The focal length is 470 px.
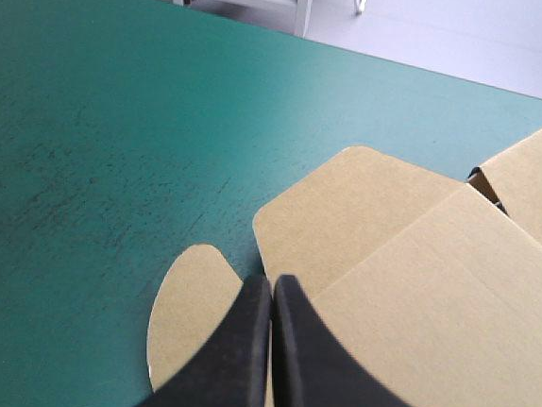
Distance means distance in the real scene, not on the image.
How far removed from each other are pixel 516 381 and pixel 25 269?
1.238 feet

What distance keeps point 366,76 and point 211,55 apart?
0.204m

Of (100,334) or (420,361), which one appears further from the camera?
(100,334)

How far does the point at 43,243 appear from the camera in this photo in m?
0.414

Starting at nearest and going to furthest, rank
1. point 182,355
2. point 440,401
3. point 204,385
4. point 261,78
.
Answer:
point 204,385 < point 440,401 < point 182,355 < point 261,78

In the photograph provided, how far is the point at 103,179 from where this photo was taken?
464 mm

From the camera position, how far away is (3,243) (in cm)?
41.1

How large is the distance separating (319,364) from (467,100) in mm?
578

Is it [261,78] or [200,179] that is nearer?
[200,179]

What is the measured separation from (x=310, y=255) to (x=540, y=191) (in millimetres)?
189

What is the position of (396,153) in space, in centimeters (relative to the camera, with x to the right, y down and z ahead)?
(13.9, -5.6, 51.8)

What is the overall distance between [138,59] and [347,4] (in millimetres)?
1345

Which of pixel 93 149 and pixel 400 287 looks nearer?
pixel 400 287

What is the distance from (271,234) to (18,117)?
319 mm

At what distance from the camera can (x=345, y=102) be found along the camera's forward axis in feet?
1.856

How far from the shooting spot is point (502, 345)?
1.015 ft

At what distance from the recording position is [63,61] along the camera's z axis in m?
0.575

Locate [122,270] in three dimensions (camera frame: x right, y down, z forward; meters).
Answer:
(-0.128, 0.058, 0.404)

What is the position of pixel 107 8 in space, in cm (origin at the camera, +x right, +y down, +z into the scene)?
(-23.3, -27.7, 65.6)

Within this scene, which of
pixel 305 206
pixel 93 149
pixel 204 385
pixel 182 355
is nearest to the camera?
pixel 204 385

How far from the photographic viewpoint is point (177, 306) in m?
0.376

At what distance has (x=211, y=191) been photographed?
466 millimetres

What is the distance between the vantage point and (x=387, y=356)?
1.046 ft
